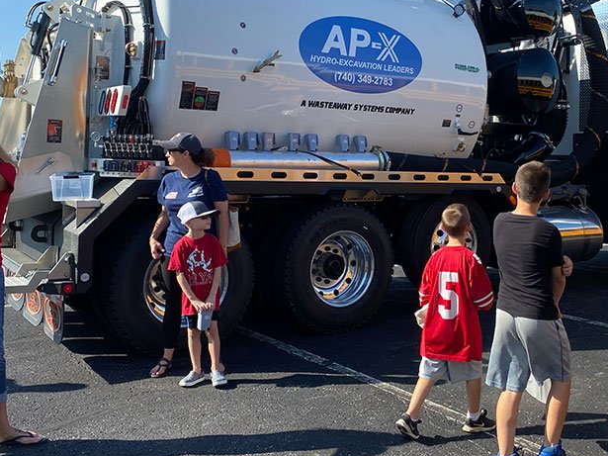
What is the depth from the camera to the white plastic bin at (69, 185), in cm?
520.3
